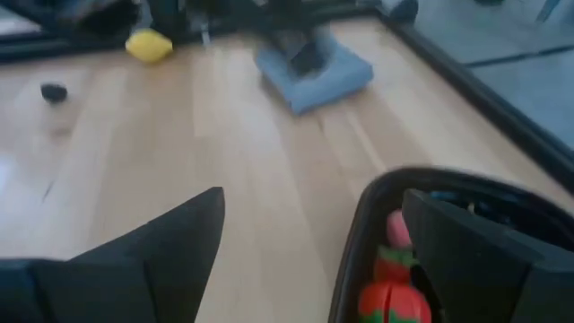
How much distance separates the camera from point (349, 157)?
12.03 inches

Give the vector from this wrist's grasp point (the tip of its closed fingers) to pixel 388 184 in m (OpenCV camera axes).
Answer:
(0.067, -0.001, 0.115)

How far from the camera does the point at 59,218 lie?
0.859 feet

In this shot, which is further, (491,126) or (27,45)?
(27,45)

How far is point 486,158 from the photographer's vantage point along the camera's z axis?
30.0 centimetres

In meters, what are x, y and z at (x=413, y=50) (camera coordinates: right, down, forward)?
(0.194, -0.170, 0.445)

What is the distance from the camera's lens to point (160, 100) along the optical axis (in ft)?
1.244

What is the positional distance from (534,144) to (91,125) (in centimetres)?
50.0

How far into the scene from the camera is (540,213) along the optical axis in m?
0.213

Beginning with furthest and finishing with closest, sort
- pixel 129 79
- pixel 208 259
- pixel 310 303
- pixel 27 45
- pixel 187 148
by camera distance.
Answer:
pixel 27 45 → pixel 129 79 → pixel 187 148 → pixel 310 303 → pixel 208 259

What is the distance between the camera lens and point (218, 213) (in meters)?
0.103

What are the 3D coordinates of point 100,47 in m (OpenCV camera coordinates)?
(-0.307, -0.187, 0.472)

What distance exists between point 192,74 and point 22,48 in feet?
0.942

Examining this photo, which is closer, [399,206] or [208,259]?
[208,259]

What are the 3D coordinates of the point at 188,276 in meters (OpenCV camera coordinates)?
(-0.027, 0.031, 0.079)

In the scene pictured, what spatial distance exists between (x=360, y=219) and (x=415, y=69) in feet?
1.000

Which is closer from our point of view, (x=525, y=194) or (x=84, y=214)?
(x=525, y=194)

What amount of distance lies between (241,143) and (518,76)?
228.9cm

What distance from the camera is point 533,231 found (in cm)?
21.5

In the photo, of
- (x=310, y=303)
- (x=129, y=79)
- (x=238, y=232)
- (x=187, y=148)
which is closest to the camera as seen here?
(x=310, y=303)

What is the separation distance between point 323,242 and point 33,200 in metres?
0.276

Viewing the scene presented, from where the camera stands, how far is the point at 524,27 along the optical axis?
2.352 m

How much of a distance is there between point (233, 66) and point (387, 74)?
0.729 ft

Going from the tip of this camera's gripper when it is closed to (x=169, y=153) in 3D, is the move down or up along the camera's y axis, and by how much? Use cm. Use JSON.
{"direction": "up", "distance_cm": 2.7}

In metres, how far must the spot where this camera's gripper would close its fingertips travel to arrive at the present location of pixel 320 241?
0.142

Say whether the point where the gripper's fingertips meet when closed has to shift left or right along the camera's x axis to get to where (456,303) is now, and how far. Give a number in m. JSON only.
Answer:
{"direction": "right", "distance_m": 0.036}

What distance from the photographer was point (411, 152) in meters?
0.309
